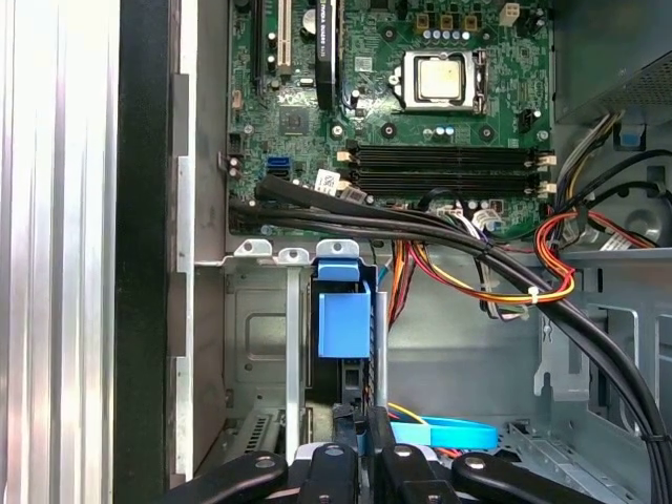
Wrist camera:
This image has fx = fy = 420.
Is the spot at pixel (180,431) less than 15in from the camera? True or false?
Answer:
true
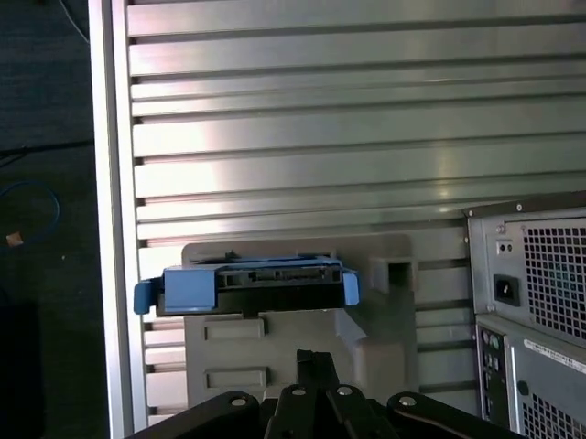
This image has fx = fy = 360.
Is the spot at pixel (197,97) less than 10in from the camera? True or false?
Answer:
false
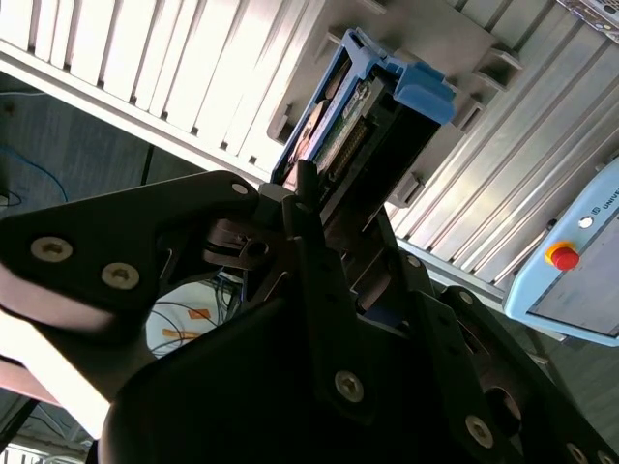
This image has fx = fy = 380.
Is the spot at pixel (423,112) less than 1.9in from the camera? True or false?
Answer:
false
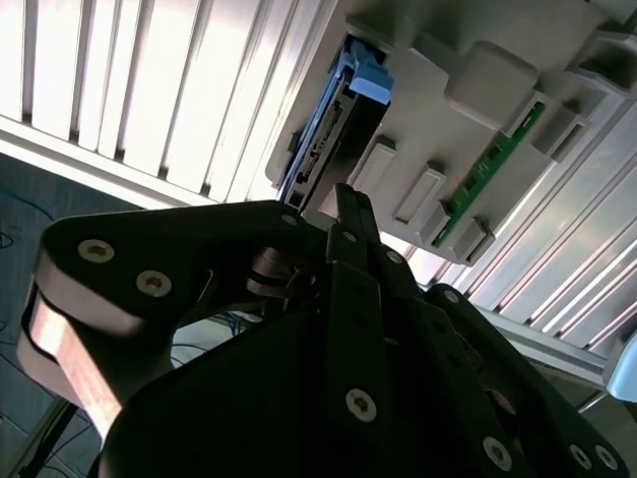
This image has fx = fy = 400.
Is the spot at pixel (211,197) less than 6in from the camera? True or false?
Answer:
false
